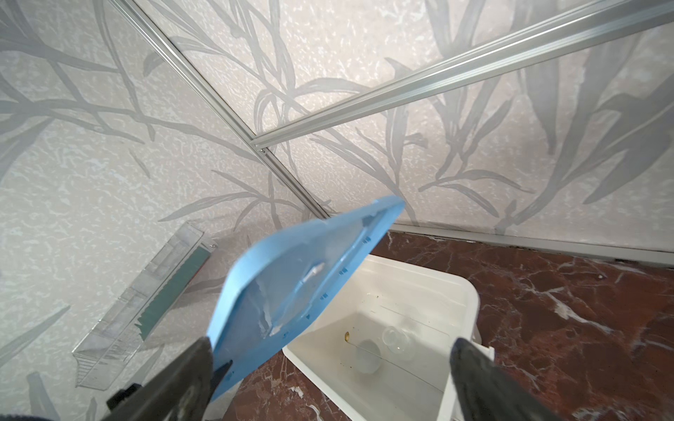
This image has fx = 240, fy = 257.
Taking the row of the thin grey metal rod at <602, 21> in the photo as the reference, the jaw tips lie below it.
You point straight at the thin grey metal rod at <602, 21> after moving 0.275 m to the right and 0.140 m up.
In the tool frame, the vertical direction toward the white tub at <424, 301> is down.
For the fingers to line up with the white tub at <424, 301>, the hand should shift 0.199 m to the right.
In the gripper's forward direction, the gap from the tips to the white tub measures 0.287 m.
